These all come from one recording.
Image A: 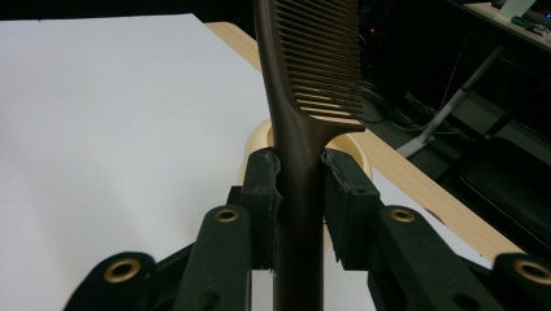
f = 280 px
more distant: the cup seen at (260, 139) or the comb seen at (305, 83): The cup.
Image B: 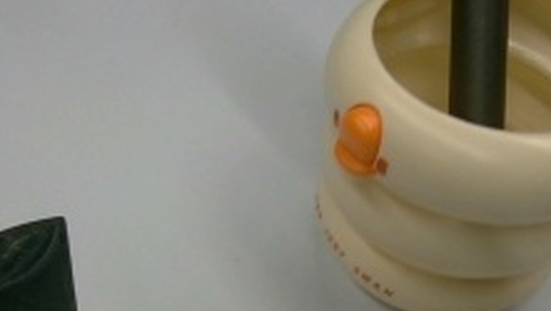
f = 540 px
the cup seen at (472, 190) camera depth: 15 cm.
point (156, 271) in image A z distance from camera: 6 cm.
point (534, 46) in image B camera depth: 20 cm.
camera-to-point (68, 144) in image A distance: 28 cm.
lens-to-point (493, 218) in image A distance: 82 cm.
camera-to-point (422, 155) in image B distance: 15 cm.
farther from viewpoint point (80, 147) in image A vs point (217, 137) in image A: Point (217, 137) in image A.
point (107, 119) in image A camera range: 31 cm.
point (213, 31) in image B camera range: 34 cm.
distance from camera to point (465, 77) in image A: 141 cm.
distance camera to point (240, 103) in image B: 29 cm.
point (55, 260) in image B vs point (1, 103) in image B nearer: Point (55, 260) in image B.
